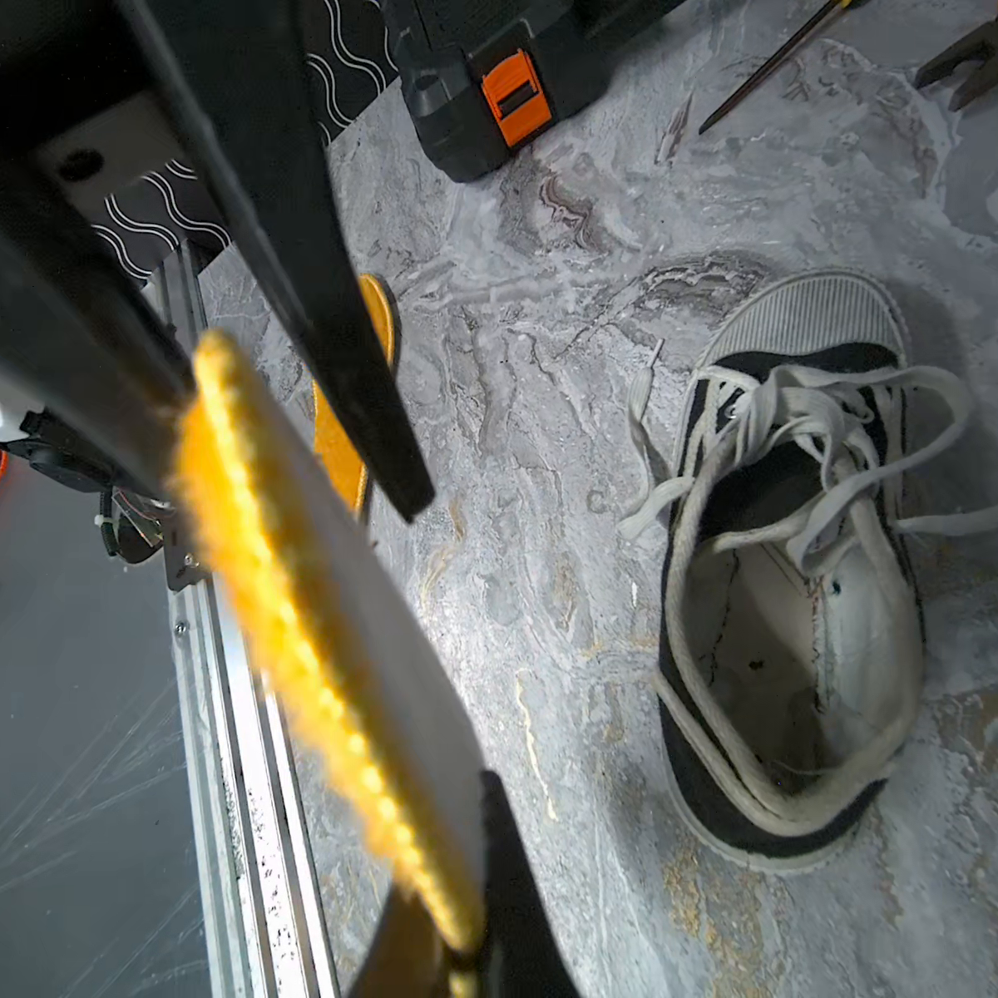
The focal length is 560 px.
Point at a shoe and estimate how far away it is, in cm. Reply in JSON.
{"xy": [792, 618], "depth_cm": 23.6}
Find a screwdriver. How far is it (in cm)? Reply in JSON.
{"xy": [764, 71], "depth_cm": 34.3}
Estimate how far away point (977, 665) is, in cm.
22.1
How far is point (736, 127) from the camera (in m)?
0.343
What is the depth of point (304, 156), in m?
0.073
